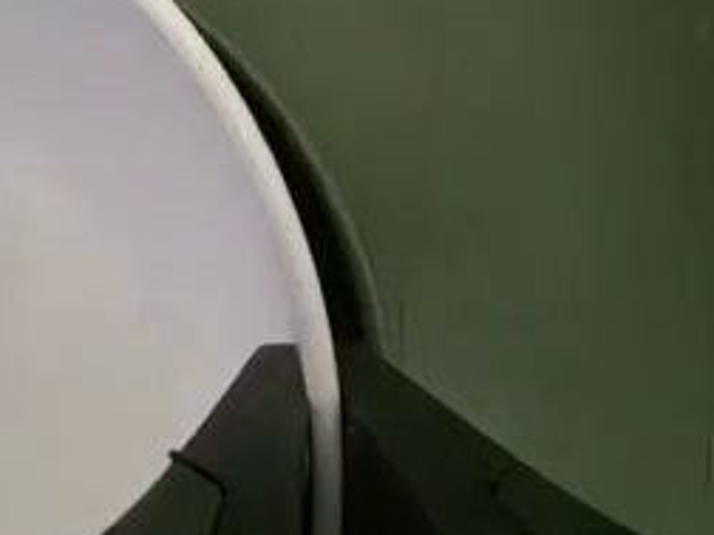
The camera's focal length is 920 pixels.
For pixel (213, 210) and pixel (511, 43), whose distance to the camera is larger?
pixel (511, 43)
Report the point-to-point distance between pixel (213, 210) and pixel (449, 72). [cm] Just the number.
16.4
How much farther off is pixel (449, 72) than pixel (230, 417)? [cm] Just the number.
18.5
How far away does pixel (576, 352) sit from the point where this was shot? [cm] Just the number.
28.6
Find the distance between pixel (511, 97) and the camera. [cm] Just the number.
27.1
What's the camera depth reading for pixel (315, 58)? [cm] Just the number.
26.3
